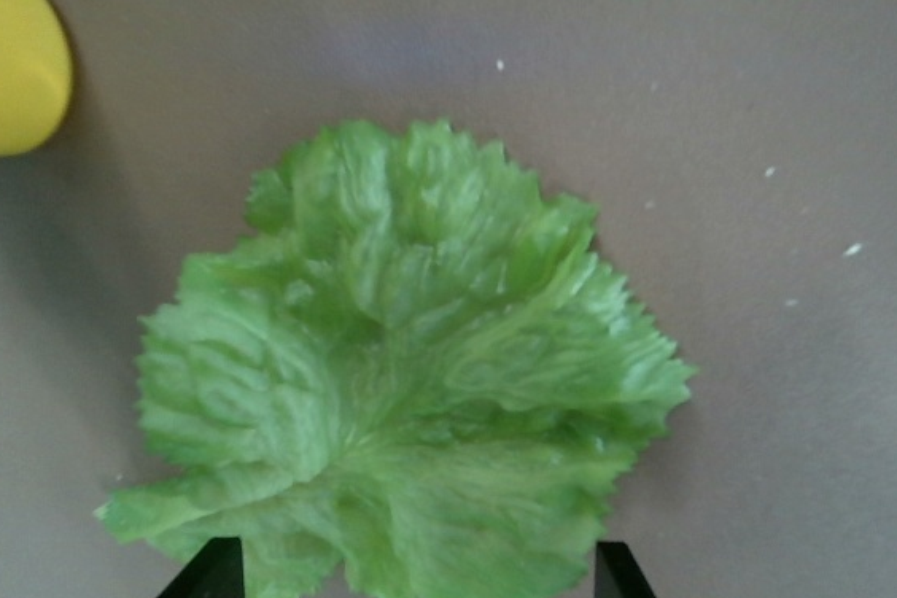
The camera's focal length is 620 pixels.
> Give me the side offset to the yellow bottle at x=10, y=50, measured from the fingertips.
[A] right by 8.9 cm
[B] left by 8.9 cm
B
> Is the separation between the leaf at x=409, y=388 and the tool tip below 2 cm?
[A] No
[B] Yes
A
